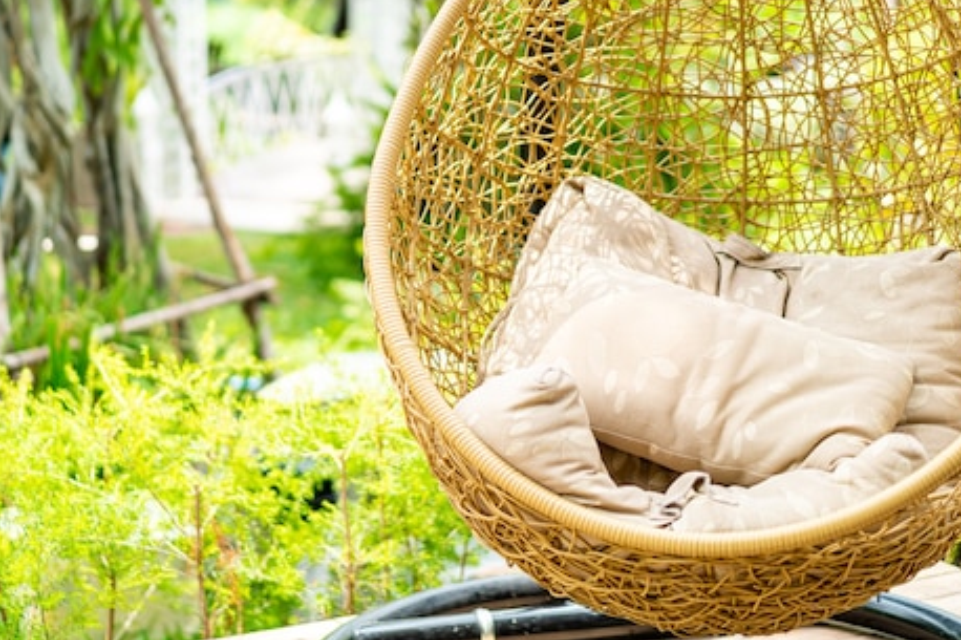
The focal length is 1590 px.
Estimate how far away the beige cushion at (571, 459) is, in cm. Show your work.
Endpoints: (482, 382), (672, 524)
Physical size ≈ 27.2 cm
Apparent size = √((672 - 482)² + (524 - 382)²) = 237 px
Distance from the camera = focal length · physical size / apparent size = 1590 · 27.2 / 237 = 182.5 cm
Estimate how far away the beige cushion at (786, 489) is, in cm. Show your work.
Endpoints: (671, 528), (929, 456)
Physical size ≈ 30.6 cm
Apparent size = √((929 - 671)² + (528 - 456)²) = 268 px
Distance from the camera = focal length · physical size / apparent size = 1590 · 30.6 / 268 = 181.5 cm
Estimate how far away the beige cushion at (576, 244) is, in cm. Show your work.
Endpoints: (479, 356), (717, 262)
Physical size ≈ 36.6 cm
Apparent size = √((717 - 479)² + (356 - 262)²) = 256 px
Distance from the camera = focal length · physical size / apparent size = 1590 · 36.6 / 256 = 227.3 cm
